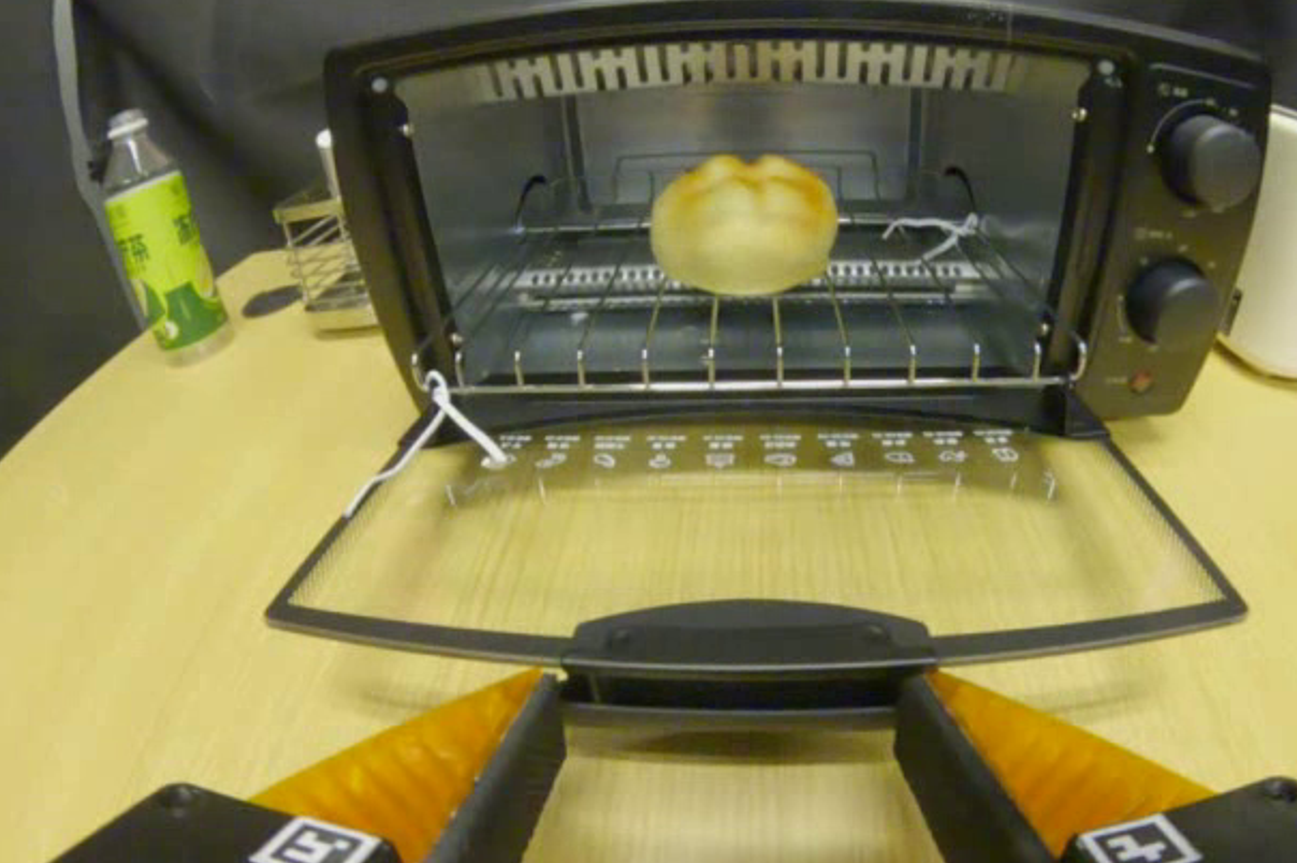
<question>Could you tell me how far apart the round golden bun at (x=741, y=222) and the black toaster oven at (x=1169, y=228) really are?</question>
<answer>Going straight from the round golden bun to the black toaster oven covers 155 mm.</answer>
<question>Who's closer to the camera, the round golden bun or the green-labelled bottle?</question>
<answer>Of the two, the round golden bun and the green-labelled bottle, the one nearest the camera is the round golden bun.</answer>
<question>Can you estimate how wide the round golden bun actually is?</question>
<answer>The round golden bun is roughly 68 mm across.</answer>
